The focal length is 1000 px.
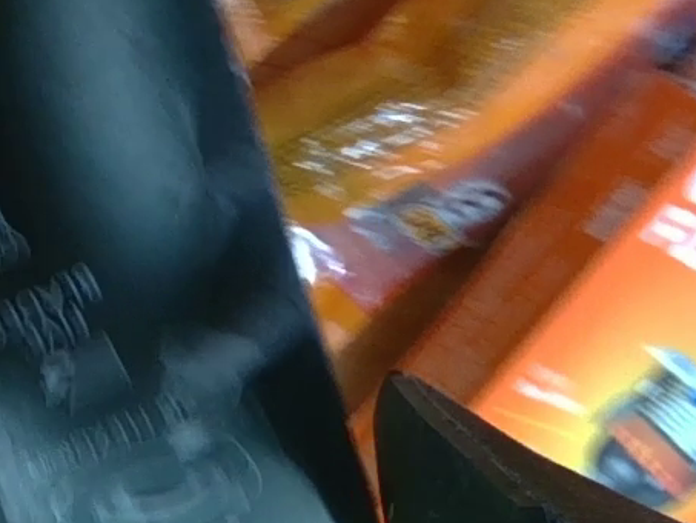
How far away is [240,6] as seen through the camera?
0.603 feet

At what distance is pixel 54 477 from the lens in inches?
4.33

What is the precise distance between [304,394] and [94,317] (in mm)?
29

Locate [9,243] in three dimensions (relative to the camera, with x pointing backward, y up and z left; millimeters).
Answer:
(-92, 2, 33)

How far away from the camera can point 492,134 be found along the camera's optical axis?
0.217 meters

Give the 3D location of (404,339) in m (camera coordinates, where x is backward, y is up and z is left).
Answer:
(-0.248, -0.019, -0.012)

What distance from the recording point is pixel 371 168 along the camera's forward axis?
0.213 m

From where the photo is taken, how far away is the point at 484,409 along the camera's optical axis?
8.87 inches

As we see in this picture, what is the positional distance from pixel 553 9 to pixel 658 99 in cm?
3.1

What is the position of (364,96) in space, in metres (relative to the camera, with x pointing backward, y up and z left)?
(-0.207, 0.033, -0.002)

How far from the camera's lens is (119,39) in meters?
0.087

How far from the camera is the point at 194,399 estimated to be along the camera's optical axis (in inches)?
4.38

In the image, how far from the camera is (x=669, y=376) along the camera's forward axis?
246mm

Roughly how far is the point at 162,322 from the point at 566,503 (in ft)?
0.141

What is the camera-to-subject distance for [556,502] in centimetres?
10.0

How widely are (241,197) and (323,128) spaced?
0.110 meters

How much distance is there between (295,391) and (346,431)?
11 millimetres
